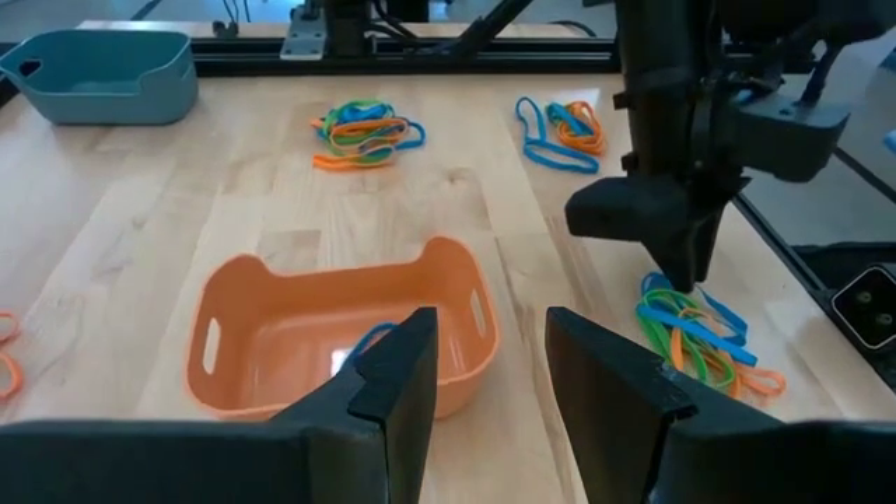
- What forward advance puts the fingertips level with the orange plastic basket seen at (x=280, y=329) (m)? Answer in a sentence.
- The along-axis distance from the fingertips to the orange plastic basket seen at (x=280, y=329) works out to 0.161 m.
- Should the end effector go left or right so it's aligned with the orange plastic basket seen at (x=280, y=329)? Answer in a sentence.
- Horizontally, the orange plastic basket seen at (x=280, y=329) is offset from the gripper to the left.
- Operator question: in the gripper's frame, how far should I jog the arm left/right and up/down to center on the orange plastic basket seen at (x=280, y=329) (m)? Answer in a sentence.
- The alignment correction needed for the orange plastic basket seen at (x=280, y=329) in gripper coordinates is 0.121 m to the left and 0.089 m down.
